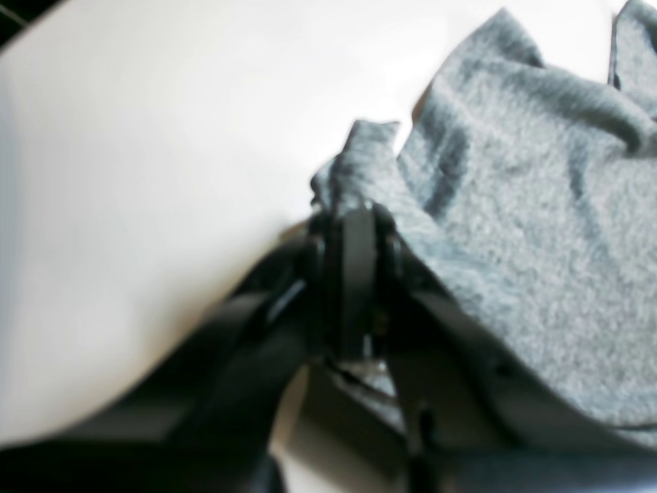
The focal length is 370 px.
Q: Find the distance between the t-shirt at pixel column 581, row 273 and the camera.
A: I'd say 21.6 cm.
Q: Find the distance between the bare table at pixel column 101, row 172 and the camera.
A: I'd say 18.4 cm.
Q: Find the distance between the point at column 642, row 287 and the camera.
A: I'd say 22.1 cm.
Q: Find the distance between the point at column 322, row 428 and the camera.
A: I'd say 16.2 cm.
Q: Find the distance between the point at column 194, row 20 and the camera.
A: I'd say 21.0 cm.
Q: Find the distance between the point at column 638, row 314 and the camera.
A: I'd say 21.4 cm.
